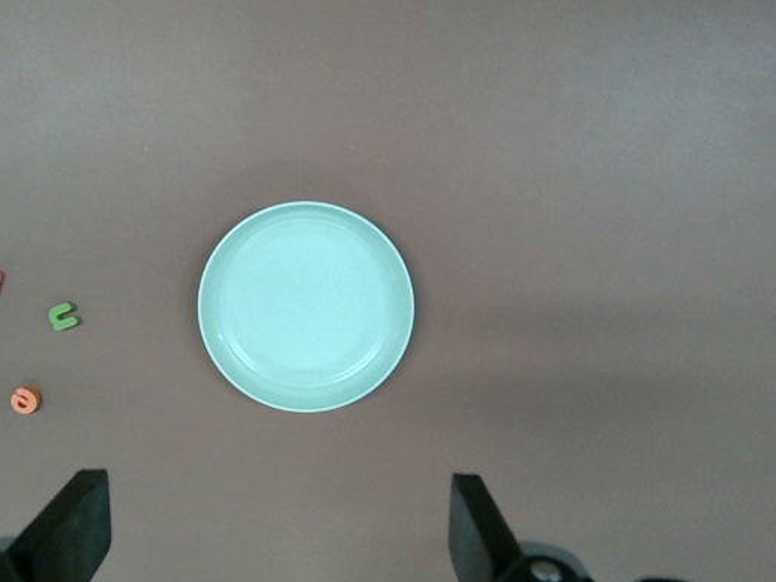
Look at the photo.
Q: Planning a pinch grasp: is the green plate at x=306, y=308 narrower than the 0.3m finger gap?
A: Yes
